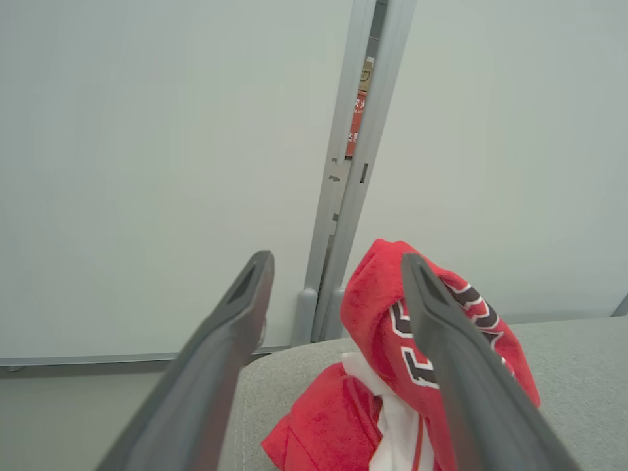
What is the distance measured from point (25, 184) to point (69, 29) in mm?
218

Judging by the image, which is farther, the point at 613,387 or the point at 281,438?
the point at 613,387

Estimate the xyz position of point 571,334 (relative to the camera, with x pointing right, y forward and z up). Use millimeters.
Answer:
(362, 429, -140)

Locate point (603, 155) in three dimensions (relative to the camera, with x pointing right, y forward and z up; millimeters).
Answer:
(592, 616, 164)

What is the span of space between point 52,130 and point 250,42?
28.5 centimetres

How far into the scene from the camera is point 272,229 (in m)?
0.559

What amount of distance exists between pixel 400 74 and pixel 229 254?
0.402 m

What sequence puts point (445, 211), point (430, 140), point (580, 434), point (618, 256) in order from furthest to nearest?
point (618, 256), point (445, 211), point (430, 140), point (580, 434)

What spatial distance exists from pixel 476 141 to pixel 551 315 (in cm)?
61.0

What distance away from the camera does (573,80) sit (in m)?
0.527

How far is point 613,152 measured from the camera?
61.8 cm

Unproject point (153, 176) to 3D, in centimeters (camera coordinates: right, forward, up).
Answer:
(-23.5, 47.6, 8.7)

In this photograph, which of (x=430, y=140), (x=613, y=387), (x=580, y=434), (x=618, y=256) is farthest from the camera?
(x=618, y=256)

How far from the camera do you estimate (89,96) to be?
41.2 cm

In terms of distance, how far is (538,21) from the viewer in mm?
470

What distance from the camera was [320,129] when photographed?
0.495m

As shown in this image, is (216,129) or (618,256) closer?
(216,129)

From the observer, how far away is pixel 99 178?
18.20 inches

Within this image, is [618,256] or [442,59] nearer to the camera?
[442,59]

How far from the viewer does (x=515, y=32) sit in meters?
0.472

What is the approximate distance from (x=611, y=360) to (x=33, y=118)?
2.640 ft

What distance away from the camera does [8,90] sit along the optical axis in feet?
1.275

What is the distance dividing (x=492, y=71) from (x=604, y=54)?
0.726 feet
